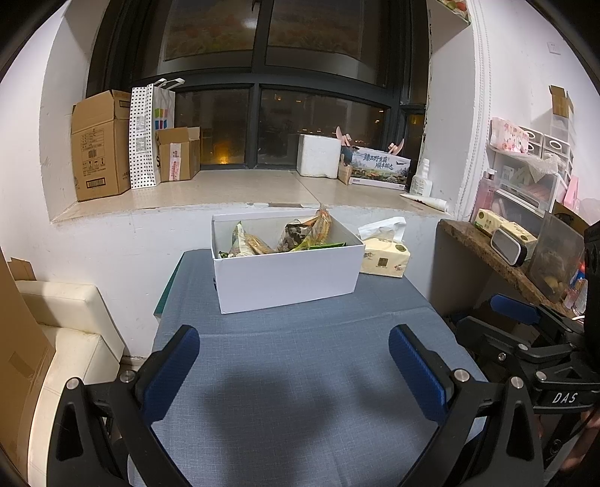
dist pixel 386,267 to pixel 118,297, in centimetres? Digits only.
86.0

Q: distance between pixel 166,212 and pixel 334,109, in centimetres? Digits only.
92.2

Quick check: how far is pixel 446,311 from pixel 343,334, in centimetres? Digits only.
100.1

